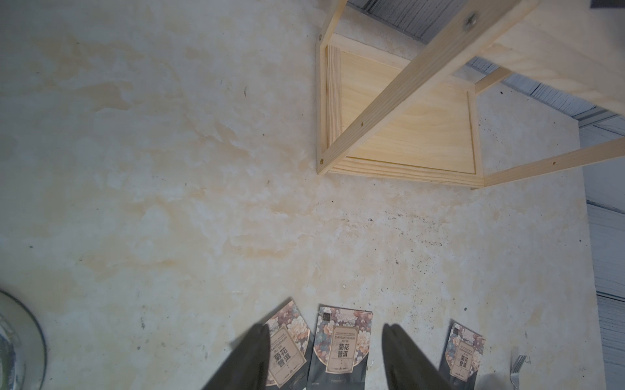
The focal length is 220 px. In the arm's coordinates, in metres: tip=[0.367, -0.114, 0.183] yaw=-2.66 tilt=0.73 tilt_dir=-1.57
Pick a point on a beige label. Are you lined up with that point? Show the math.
Beige label: at (343, 333)
Going straight down, the gripper lands at: (263, 277)
Gap right in the picture ≈ 0.103 m
Gap up in the picture ≈ -0.069 m
Picture right, in the arm's axes = (cos(yaw), sin(yaw)) = (cos(-2.66), sin(-2.66)) = (-0.886, -0.463)
Picture up, in the arm's axes = (-sin(yaw), cos(yaw)) = (0.463, -0.886)
Move = gap right × picture right + gap up × picture up = 0.103 × (-0.886, -0.463) + (-0.069) × (0.463, -0.886) = (-0.123, 0.013) m
Target = tip + move = (0.367, -0.114) + (-0.123, 0.013) = (0.244, -0.101) m
Length of the move = √((-0.123)² + 0.013²) = 0.124 m
Lined up (within 0.02 m)? 0.124 ≥ 0.02, so no
